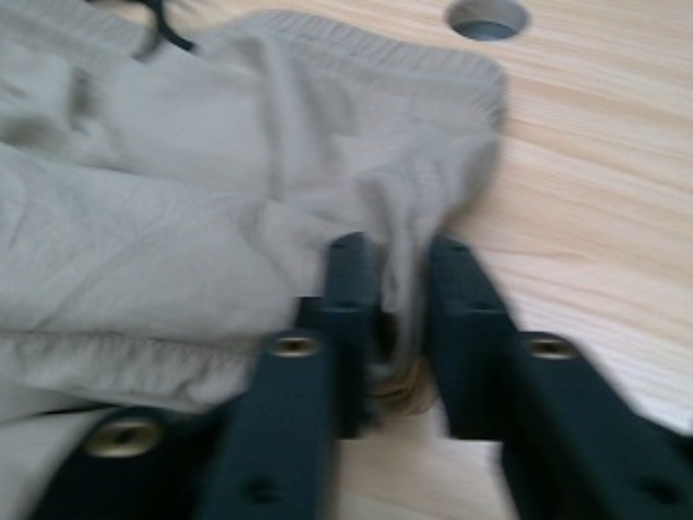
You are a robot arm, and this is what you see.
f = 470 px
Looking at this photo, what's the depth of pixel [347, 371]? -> About 8.3 centimeters.
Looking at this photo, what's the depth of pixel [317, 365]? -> About 7.1 centimeters.
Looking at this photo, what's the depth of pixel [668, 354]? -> About 16.8 centimeters.
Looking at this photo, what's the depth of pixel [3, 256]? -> About 16.9 centimeters.
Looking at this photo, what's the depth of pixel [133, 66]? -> About 23.8 centimeters.
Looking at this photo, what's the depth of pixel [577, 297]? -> About 18.4 centimeters.
